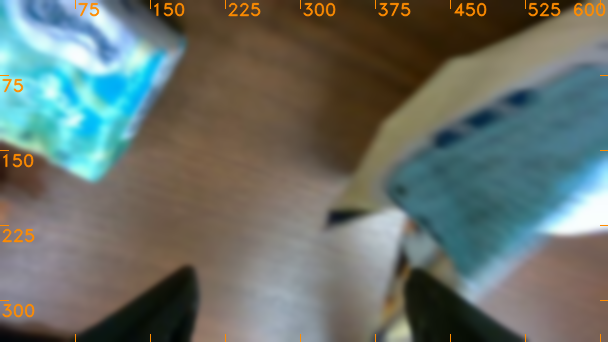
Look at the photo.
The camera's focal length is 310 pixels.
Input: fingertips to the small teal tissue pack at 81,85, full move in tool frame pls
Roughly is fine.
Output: 8cm to the left; 5cm up; 4cm forward
